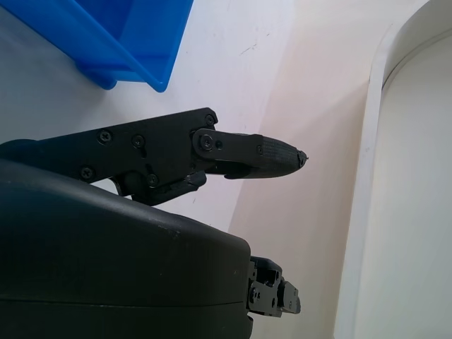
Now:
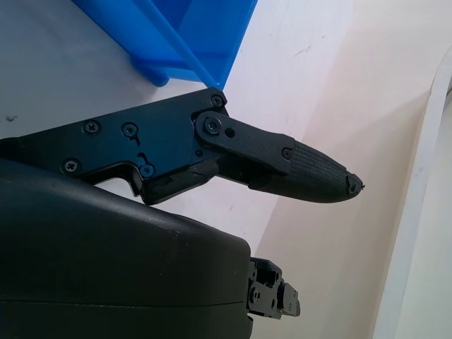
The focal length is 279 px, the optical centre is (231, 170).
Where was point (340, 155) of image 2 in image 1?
[297, 144]
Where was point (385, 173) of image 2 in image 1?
[338, 157]
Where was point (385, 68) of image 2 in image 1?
[330, 60]
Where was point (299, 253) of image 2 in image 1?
[267, 241]
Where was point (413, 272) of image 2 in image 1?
[369, 244]
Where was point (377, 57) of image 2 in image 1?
[322, 51]
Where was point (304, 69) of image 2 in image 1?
[253, 66]
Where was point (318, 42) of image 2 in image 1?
[264, 40]
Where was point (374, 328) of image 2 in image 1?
[338, 298]
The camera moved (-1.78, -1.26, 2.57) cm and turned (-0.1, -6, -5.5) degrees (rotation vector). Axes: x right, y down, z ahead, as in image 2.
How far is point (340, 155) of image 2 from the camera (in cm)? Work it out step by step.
Match in image 1: (297, 144)
Lens distortion: small
With the camera's turn undone = (297, 144) rotated by (0.1, 6, 5.5) degrees = (331, 151)
Parallax in x = 331 - 340 = -9 px, too small to triangulate
Depth ~ 78.5 cm
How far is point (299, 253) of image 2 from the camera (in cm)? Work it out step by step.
Match in image 1: (267, 241)
Lens distortion: small
With the camera's turn undone = (267, 241) rotated by (0.1, 6, 5.5) degrees = (290, 246)
Parallax in x = 290 - 299 = -9 px, too small to triangulate
Depth ~ 73.3 cm
